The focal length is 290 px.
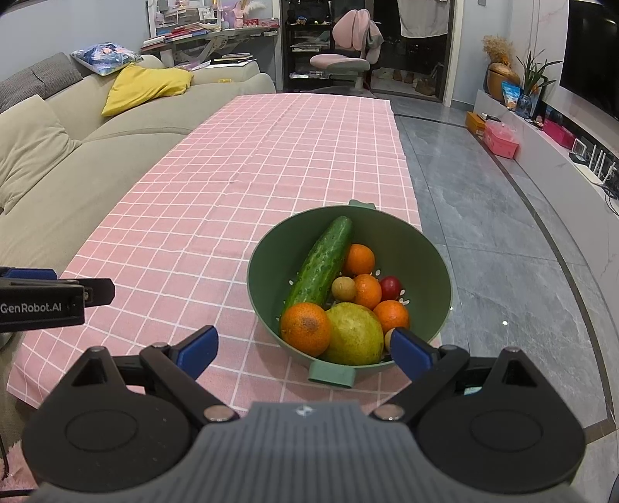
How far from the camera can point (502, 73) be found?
5.141 feet

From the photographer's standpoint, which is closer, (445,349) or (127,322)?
(445,349)

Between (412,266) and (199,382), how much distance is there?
0.266 metres

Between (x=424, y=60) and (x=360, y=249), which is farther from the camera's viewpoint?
(x=424, y=60)

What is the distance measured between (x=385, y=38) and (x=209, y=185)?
351.6 cm

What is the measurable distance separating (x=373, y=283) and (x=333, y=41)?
269.4 centimetres

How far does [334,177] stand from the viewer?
0.539 metres

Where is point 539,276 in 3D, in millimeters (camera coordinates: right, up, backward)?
(923, -60, -873)

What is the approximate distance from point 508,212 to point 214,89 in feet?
4.988

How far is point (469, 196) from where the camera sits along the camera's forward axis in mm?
1238

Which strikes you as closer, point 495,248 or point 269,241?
point 269,241

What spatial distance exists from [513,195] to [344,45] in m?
1.780

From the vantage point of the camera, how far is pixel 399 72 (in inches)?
125.69

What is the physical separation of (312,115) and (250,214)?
1.699ft

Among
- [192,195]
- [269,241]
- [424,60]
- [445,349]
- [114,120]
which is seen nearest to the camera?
[445,349]

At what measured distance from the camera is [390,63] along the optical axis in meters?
3.115

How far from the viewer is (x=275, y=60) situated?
2.317 m

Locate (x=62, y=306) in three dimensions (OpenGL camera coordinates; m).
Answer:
(-0.122, -0.023, -0.106)

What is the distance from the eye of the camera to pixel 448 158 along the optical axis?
5.021ft

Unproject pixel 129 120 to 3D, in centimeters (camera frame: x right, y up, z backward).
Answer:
(-72.5, 57.9, -92.3)

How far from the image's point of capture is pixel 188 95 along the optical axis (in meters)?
1.069

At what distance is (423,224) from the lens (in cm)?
108.8

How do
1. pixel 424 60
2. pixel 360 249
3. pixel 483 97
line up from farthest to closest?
pixel 424 60, pixel 483 97, pixel 360 249
